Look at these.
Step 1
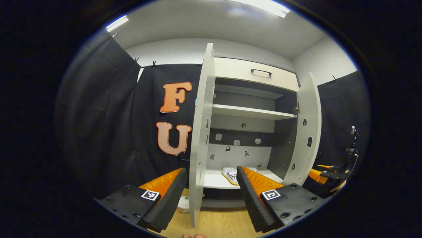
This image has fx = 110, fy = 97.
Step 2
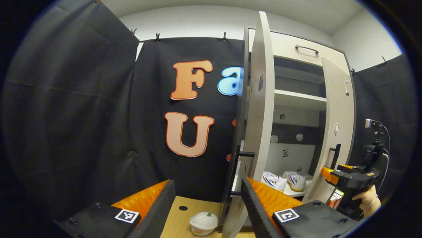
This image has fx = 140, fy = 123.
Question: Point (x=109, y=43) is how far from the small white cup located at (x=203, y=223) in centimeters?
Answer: 113.3 cm

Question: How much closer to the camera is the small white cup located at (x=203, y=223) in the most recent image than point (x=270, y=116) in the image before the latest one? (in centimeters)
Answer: 14.2 cm

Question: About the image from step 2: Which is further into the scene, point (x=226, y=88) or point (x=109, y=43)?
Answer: point (x=226, y=88)

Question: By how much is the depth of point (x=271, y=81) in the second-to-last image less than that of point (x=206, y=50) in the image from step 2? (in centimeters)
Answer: 38.4 cm

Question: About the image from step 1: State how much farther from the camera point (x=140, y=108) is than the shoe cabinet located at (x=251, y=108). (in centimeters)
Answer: 29.9 cm

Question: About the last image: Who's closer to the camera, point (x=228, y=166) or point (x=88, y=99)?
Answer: point (x=88, y=99)

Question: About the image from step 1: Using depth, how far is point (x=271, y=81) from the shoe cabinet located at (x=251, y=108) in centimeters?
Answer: 22.2 cm

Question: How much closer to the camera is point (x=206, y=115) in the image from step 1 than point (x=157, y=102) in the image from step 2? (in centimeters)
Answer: 61.4 cm

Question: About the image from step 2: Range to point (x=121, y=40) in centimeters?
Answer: 59.0 cm

